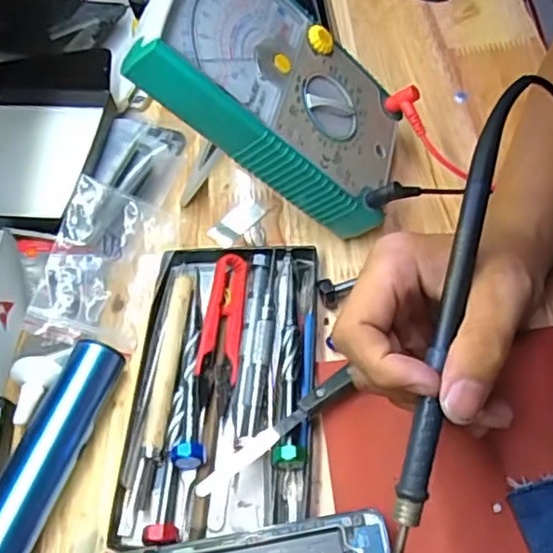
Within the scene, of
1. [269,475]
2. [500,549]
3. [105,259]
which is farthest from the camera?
[105,259]

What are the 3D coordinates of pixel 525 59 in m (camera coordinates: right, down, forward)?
(0.191, -0.167, 0.475)

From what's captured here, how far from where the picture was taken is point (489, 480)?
1.008 feet

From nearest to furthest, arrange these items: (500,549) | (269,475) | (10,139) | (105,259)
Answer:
(500,549) < (269,475) < (105,259) < (10,139)

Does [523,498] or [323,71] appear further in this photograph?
[323,71]

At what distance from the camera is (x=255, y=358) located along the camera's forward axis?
13.93 inches

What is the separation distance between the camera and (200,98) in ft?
1.081

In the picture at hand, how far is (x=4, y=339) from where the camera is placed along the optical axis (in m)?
0.406

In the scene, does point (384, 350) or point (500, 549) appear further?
point (500, 549)

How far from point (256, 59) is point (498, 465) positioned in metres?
0.249

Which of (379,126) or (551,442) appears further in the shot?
(379,126)

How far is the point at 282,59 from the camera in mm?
357

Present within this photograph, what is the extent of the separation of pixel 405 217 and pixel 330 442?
154mm

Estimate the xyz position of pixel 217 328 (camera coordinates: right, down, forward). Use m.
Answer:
(-0.033, 0.030, 0.375)

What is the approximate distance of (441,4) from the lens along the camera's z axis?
523 mm

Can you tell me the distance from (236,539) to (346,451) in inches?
2.81

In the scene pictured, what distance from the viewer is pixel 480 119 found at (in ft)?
1.491

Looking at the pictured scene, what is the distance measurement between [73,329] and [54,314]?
1.4 cm

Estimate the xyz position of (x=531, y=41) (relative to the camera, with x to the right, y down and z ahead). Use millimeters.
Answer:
(199, -184, 483)

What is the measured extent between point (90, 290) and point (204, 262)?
7.2 cm

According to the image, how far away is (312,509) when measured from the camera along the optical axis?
329 millimetres

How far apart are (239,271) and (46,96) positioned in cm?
17.8

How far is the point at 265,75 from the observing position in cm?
35.6
